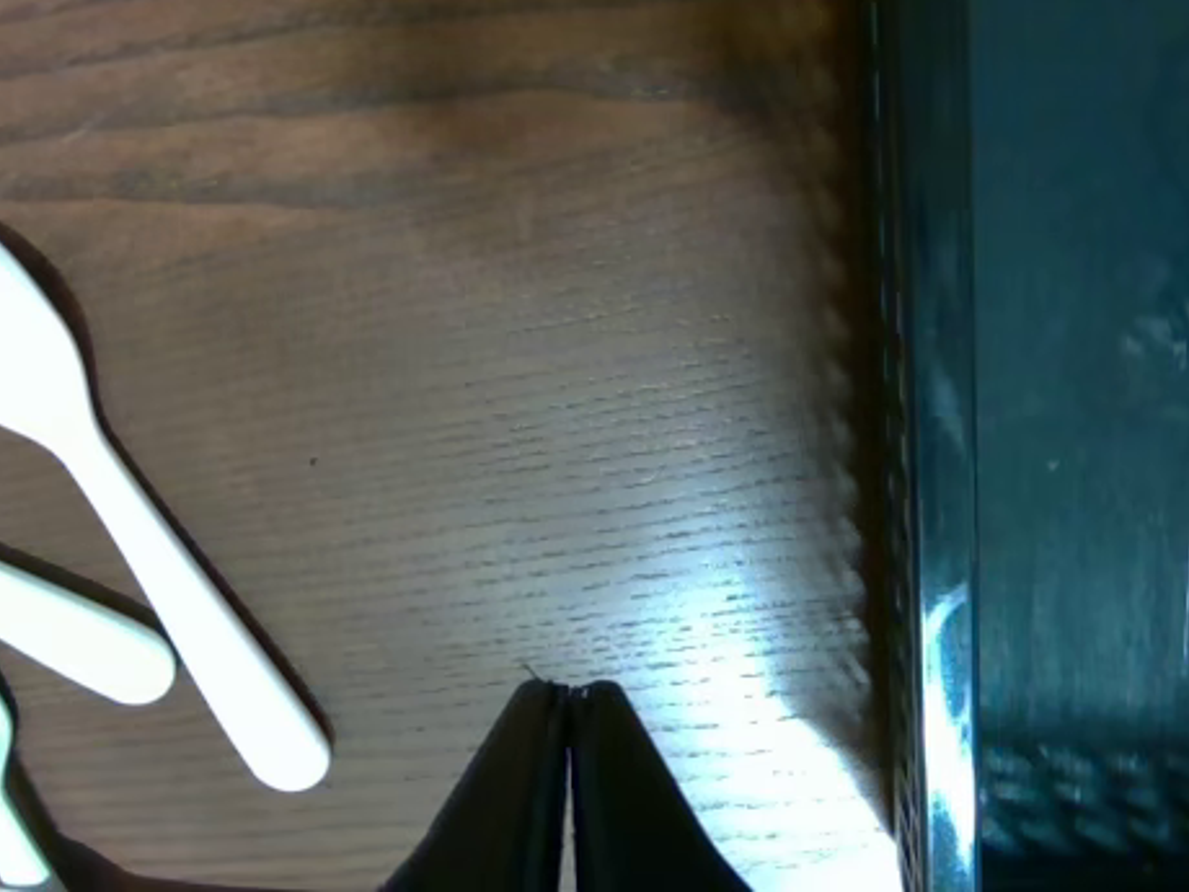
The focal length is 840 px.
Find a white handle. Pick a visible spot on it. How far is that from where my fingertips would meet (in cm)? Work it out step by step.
Where the fingertips would meet: at (546, 725), depth ≈ 9.5 cm
White handle: at (270, 725), depth ≈ 21.5 cm
Ahead = object depth − fingertip depth = 21.5 − 9.5 = 12.0 cm
Right of the fingertips ≈ -7.2 cm
Down from the fingertips ≈ 4.3 cm
Total distance = √(ahead² + right² + down²) = √(12.0² + (-7.2)² + 4.3²) = 14.6 cm
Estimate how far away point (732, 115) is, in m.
0.172
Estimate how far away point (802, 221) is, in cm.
17.6
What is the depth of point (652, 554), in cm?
19.9
